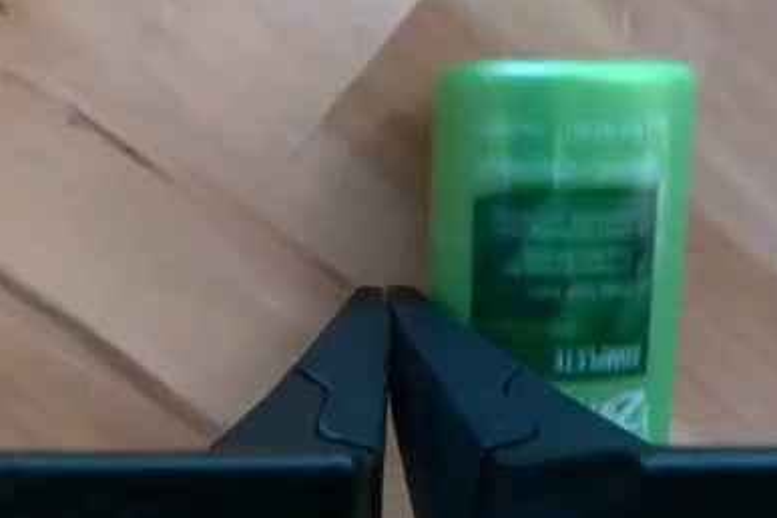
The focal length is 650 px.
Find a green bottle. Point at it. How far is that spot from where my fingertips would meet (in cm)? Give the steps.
Where the fingertips would meet: at (396, 307), depth ≈ 10.9 cm
Green bottle: at (563, 133), depth ≈ 9.2 cm
Ahead = object depth − fingertip depth = 9.2 − 10.9 = -1.7 cm
Right of the fingertips ≈ 2.2 cm
Down from the fingertips ≈ -2.7 cm
Total distance = √(ahead² + right² + down²) = √((-1.7)² + 2.2² + (-2.7)²) = 3.9 cm
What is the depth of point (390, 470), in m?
0.13
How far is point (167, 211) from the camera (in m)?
0.12
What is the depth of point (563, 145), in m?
0.09
